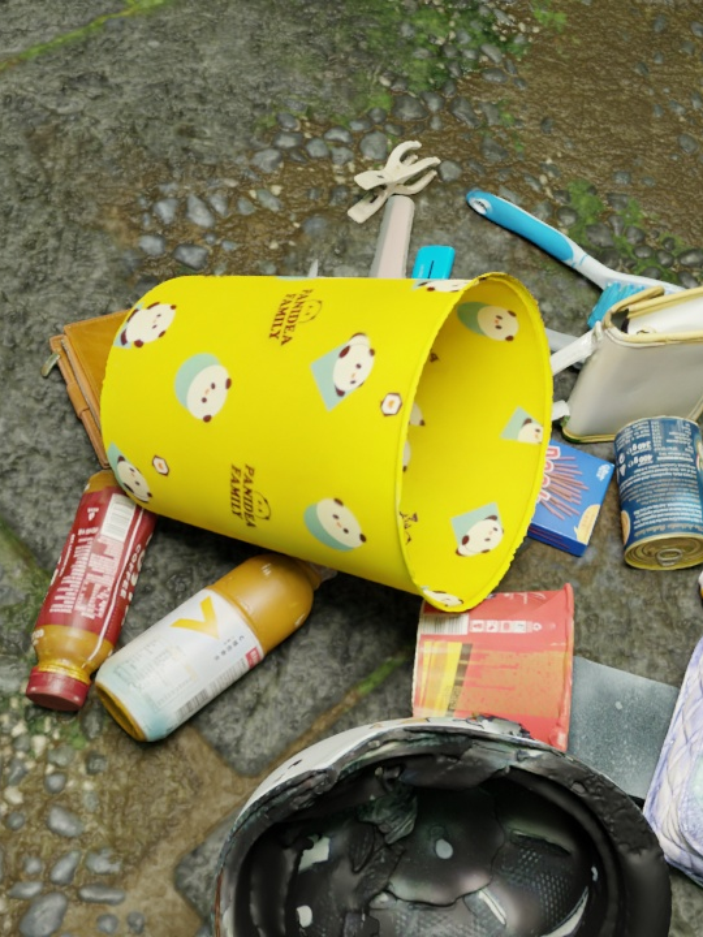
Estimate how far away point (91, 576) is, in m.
0.842
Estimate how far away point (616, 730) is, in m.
0.890
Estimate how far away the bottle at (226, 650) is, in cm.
87.0
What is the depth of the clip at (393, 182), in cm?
112.0
